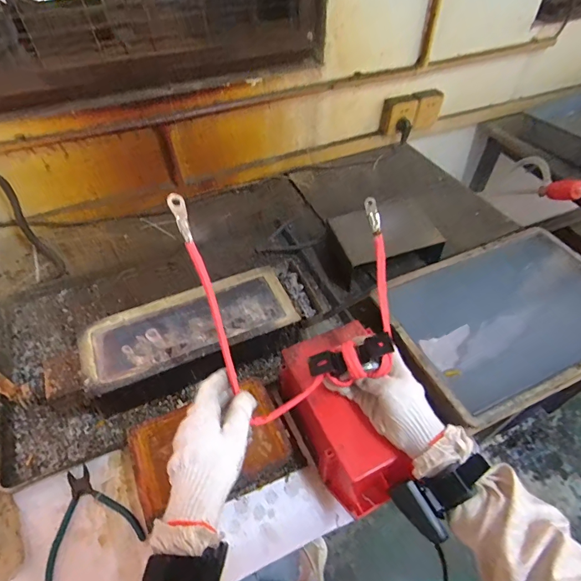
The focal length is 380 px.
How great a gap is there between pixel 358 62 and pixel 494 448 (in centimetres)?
140.1

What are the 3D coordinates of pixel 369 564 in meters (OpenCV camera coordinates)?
(0.251, 0.873, 1.139)

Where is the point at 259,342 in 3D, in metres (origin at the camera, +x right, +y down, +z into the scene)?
(-0.052, 0.089, 0.629)

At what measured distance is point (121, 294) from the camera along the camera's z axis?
78.6 cm

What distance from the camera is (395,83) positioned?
112.9cm

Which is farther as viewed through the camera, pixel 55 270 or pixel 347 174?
pixel 347 174

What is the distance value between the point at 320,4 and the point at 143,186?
1.913 feet

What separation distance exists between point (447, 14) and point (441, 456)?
4.633ft

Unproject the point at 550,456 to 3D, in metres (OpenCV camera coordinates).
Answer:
(1.009, 0.647, 1.411)

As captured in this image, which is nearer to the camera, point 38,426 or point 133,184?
point 38,426

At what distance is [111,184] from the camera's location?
3.170 feet

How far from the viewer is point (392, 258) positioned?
0.772 meters

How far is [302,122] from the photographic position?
106.7cm

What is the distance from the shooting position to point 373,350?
44.5cm

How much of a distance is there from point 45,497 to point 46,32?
84.9cm

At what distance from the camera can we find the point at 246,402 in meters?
0.398

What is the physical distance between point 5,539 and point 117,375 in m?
0.257

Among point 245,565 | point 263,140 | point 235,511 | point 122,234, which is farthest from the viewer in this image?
point 263,140

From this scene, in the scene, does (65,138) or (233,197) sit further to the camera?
(233,197)

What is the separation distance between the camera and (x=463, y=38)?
1308 mm

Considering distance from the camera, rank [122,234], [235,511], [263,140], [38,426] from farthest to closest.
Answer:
[263,140]
[122,234]
[38,426]
[235,511]

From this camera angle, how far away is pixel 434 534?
38.6 centimetres

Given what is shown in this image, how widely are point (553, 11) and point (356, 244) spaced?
3.524 feet
